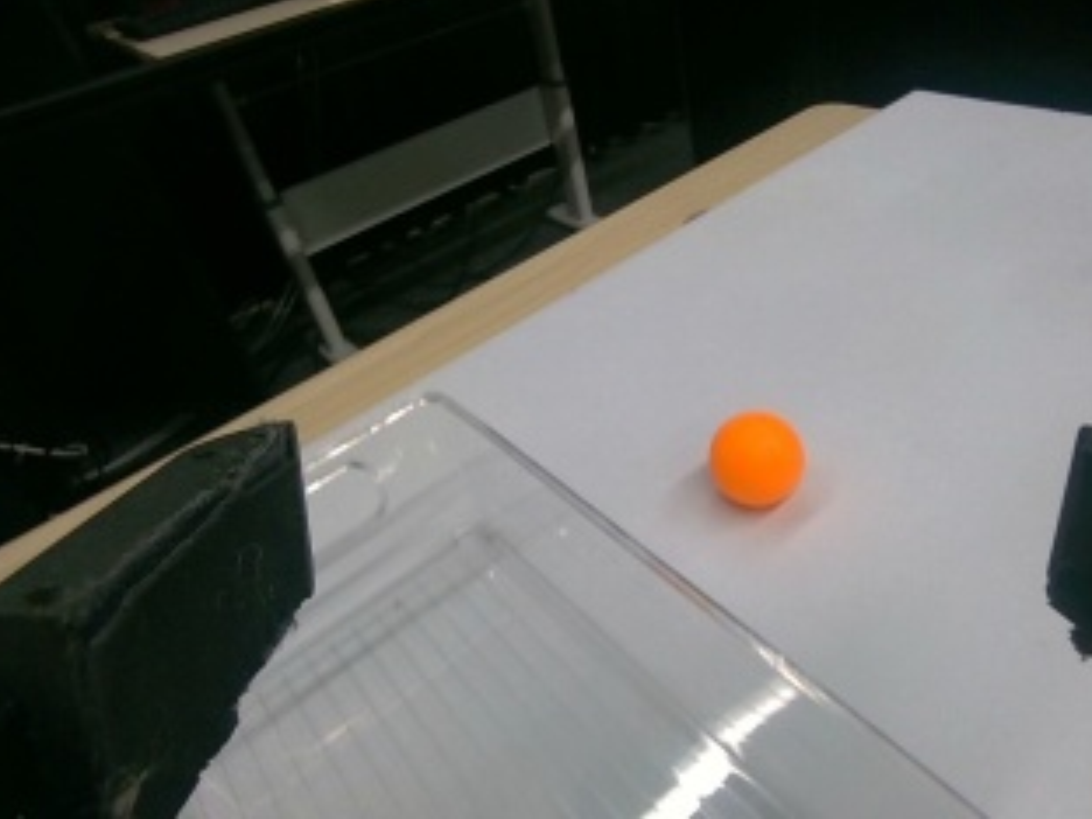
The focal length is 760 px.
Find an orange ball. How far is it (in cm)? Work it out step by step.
Pixel: (757, 460)
Endpoints: (757, 411), (757, 512)
Apparent size = 512 - 411 = 101 px
Actual size ≈ 4.3 cm
Depth = focal length * actual size / apparent size = 760 * 4.3 / 101 = 32.4 cm
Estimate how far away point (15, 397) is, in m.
1.326
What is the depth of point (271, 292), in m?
2.002
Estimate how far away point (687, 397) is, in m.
0.402
